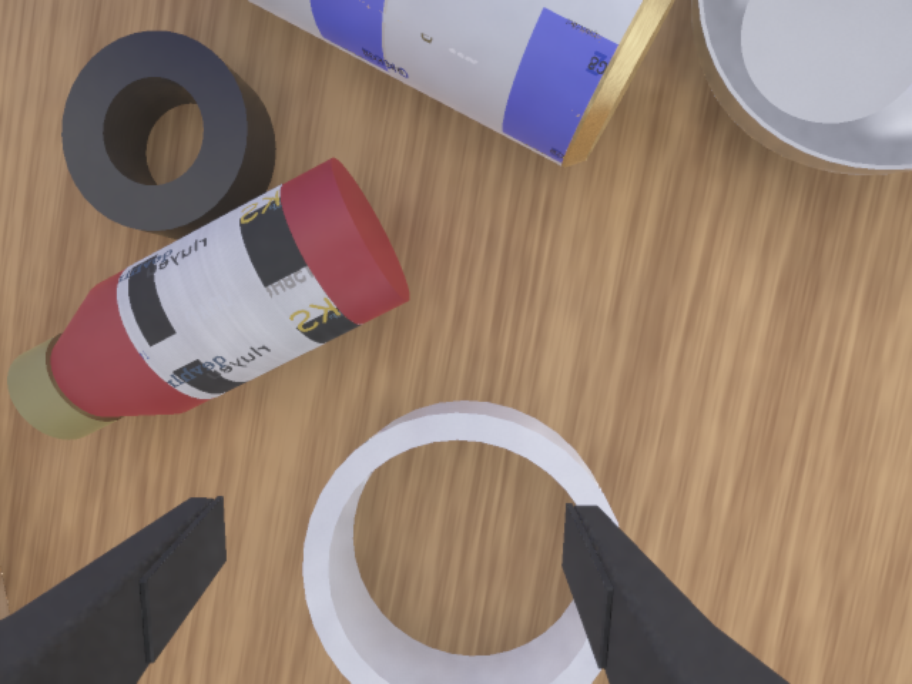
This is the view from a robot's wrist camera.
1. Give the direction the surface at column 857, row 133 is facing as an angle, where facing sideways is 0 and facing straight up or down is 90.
61 degrees
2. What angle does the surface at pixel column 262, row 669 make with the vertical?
90 degrees
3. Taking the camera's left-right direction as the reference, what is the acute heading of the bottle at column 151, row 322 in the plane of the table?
26 degrees
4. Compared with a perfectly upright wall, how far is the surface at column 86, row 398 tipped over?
52 degrees
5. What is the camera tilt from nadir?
6 degrees
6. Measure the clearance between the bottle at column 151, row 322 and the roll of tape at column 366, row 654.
1.2 inches
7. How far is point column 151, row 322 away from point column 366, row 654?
4.3 inches
